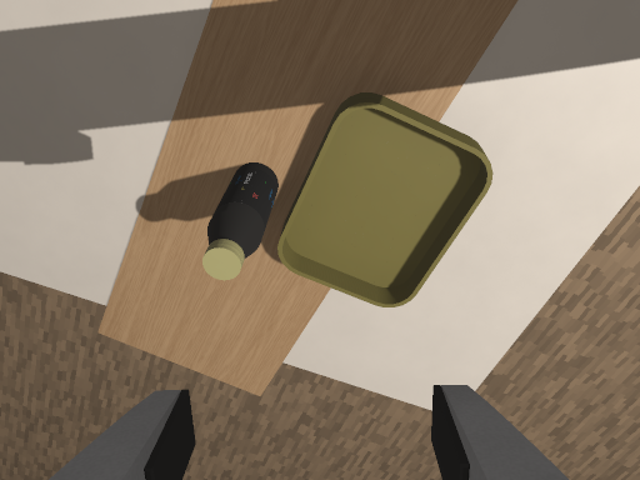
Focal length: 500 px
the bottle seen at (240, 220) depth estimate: 40.5 cm
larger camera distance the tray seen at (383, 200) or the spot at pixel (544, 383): the spot at pixel (544, 383)
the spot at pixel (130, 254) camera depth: 56.6 cm
